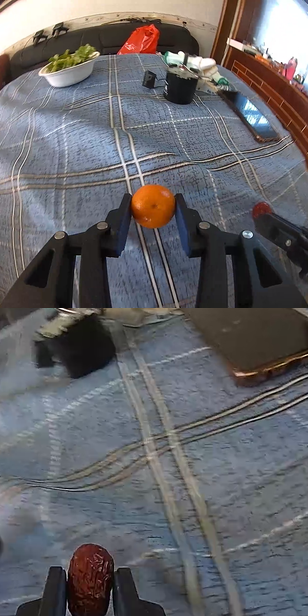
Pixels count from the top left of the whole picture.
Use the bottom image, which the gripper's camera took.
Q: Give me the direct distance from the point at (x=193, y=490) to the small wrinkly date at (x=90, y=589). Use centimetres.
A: 7.3 centimetres
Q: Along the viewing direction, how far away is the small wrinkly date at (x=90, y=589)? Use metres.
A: 0.105 metres
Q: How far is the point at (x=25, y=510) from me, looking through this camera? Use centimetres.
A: 17.8 centimetres
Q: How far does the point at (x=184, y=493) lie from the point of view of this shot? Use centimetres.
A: 15.7 centimetres
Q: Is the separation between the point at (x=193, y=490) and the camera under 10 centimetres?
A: No
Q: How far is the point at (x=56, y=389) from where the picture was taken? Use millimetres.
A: 263 millimetres
